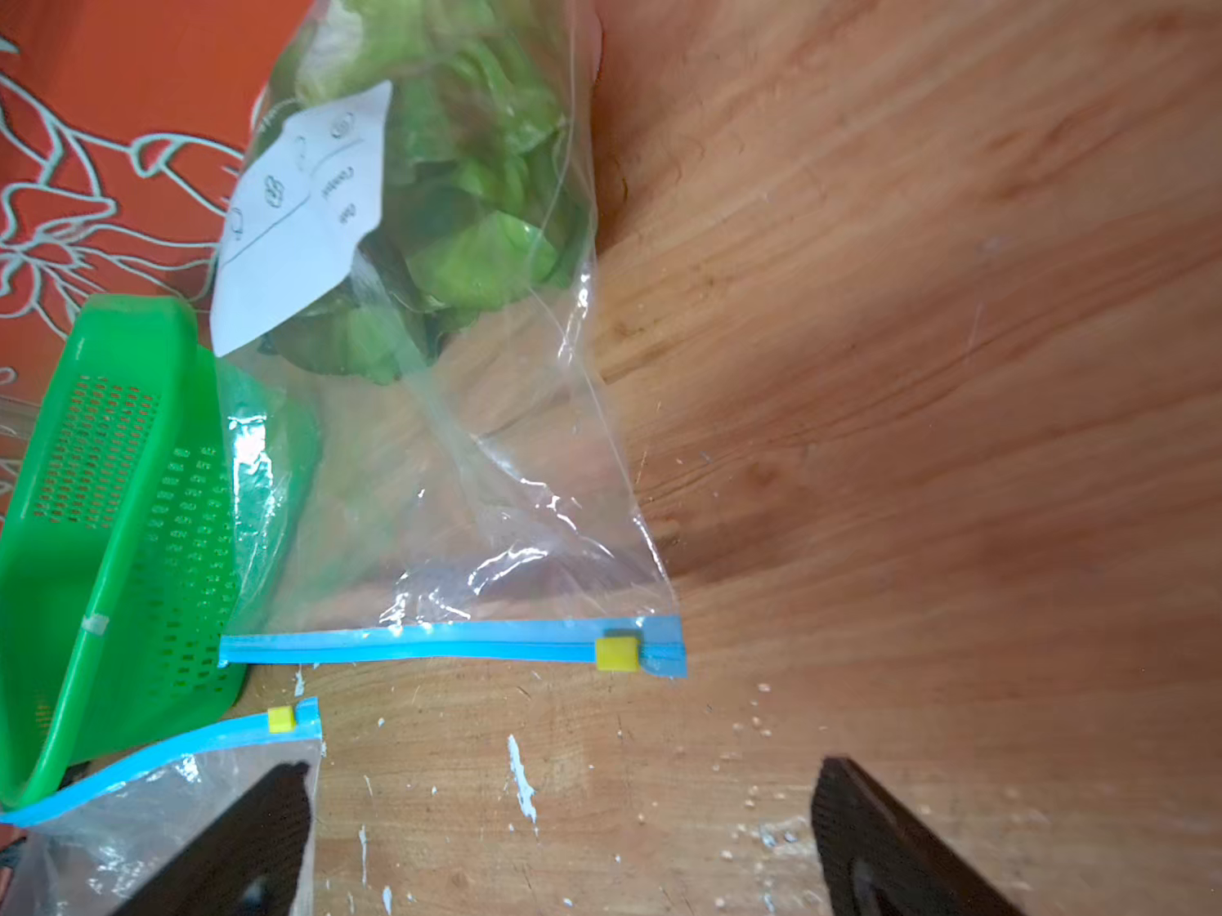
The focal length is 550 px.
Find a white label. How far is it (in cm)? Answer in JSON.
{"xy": [306, 195], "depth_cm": 20.1}
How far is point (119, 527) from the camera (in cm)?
29.4
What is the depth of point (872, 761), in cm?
13.9
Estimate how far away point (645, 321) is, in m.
0.21
